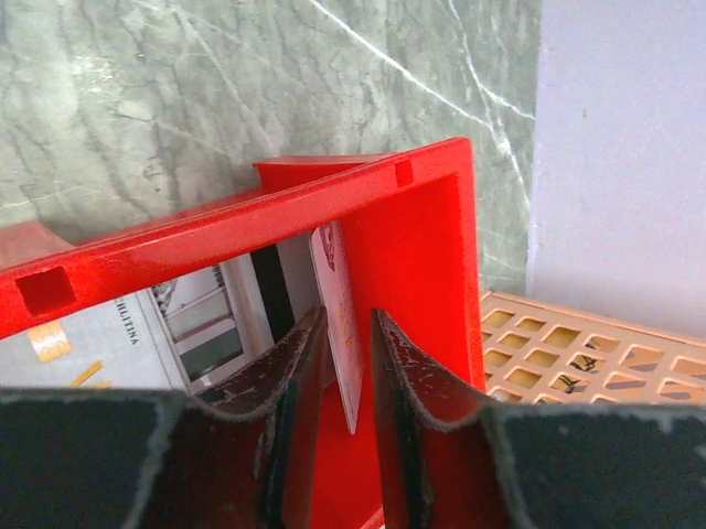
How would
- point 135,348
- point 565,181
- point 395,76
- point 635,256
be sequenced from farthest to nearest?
point 565,181, point 635,256, point 395,76, point 135,348

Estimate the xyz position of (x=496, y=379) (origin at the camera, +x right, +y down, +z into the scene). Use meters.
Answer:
(0.076, 0.059, 0.226)

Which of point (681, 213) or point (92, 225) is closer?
point (92, 225)

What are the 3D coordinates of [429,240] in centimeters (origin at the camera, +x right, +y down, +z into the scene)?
(2.8, -0.9, 15.4)

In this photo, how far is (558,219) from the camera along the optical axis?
0.332 m

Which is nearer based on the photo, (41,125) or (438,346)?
(41,125)

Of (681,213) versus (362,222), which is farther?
(681,213)

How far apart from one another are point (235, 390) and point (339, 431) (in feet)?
0.361

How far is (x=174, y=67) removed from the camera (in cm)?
15.1

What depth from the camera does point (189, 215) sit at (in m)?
0.156

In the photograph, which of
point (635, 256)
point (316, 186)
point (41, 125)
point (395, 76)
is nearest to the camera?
point (316, 186)

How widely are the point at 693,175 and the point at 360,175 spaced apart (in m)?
0.253

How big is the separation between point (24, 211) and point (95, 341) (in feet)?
0.150

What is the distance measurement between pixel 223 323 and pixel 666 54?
0.296m

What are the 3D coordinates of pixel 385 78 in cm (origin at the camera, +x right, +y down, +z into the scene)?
(1.7, -9.5, 21.6)

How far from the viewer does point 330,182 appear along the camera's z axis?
0.355 feet

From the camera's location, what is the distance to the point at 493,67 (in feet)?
0.901

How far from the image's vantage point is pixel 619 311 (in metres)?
0.318

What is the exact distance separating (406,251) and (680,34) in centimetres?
23.3

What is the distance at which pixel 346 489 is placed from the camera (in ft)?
0.530

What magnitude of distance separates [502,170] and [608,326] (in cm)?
12.3

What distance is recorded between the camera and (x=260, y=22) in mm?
168

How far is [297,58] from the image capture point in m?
0.182
